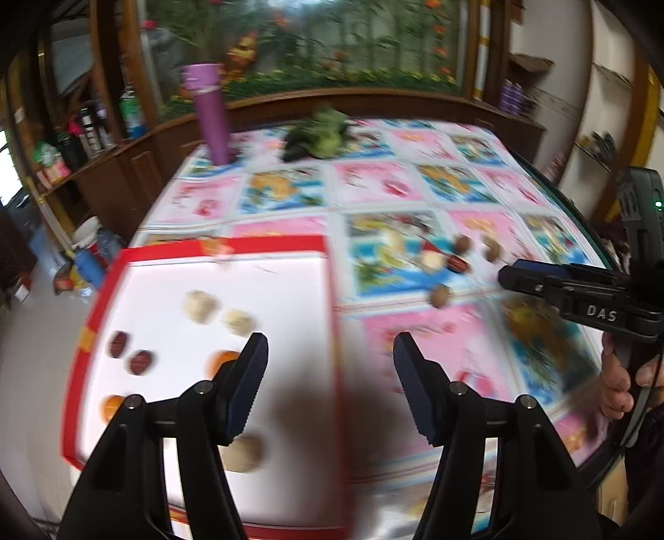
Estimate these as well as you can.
farther one between the spot at pixel column 210, row 230 and the spot at pixel column 497, row 248 = the spot at pixel column 210, row 230
depth to the spot at pixel column 111, row 320 = 8.0 inches
camera range to the spot at pixel column 133, row 185 = 39.8 inches
